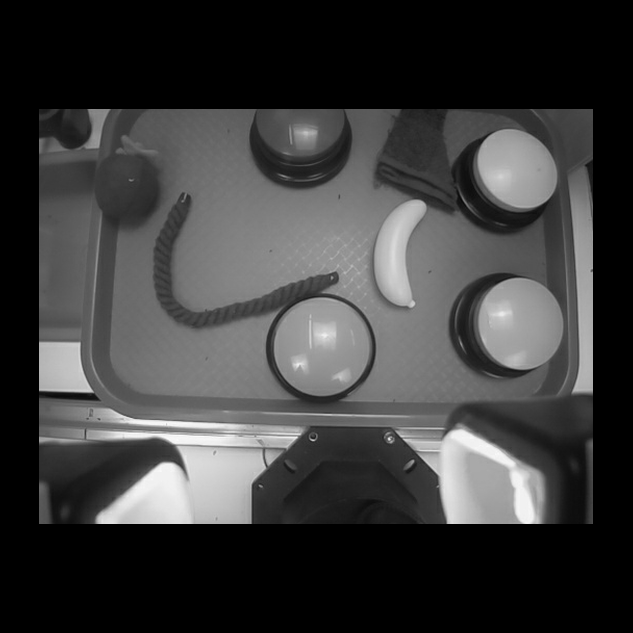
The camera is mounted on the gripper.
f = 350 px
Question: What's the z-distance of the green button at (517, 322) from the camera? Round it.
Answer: 25cm

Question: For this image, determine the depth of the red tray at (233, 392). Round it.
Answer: 28cm

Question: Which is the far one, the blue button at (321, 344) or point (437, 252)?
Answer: Point (437, 252)

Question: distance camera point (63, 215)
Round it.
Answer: 29cm

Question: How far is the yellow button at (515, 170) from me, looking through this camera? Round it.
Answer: 26cm

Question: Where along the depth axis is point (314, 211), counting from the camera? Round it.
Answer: 30cm

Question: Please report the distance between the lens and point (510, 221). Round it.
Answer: 28cm

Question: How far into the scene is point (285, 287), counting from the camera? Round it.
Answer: 28cm

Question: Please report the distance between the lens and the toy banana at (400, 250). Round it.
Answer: 27cm

